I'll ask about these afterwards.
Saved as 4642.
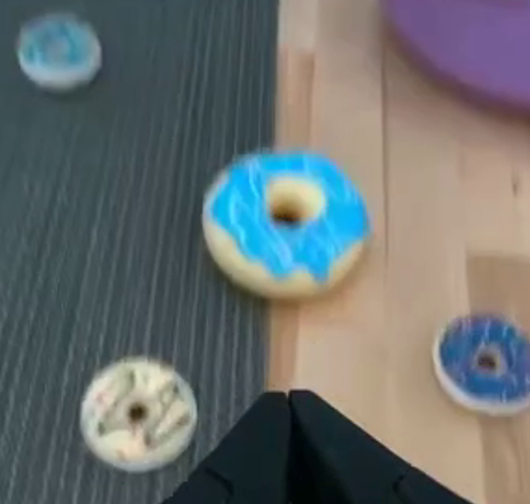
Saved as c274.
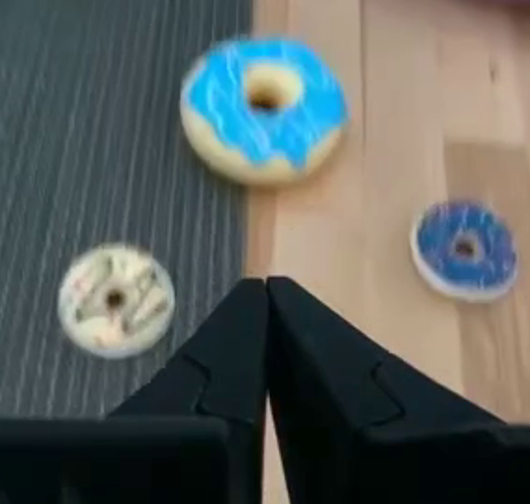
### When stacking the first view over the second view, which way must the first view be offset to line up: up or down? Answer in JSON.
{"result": "up"}

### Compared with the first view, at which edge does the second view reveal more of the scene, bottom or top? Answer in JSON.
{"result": "bottom"}

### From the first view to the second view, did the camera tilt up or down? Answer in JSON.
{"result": "down"}

